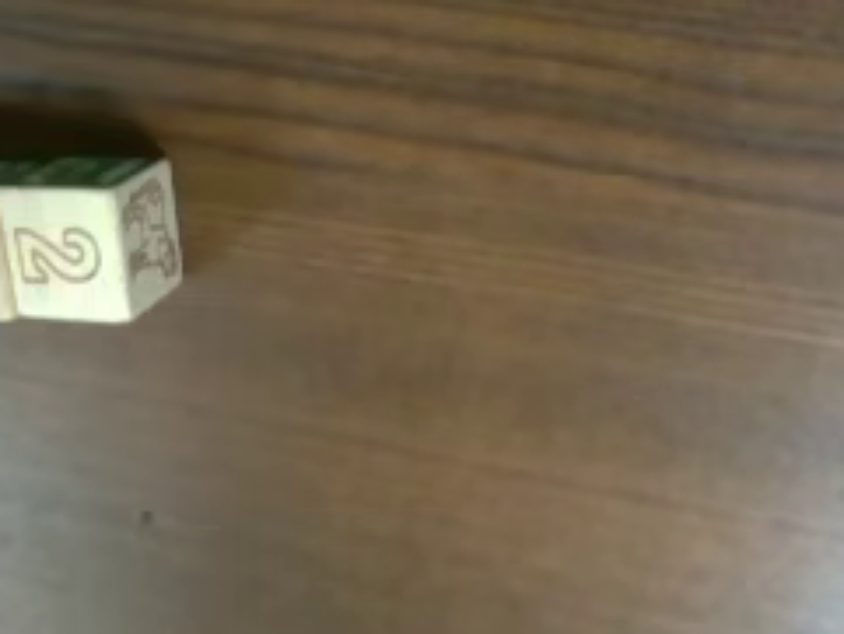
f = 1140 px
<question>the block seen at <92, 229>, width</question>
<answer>About 3.8 centimeters across.</answer>
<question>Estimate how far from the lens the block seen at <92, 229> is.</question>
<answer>Depth: 24.3 centimeters.</answer>
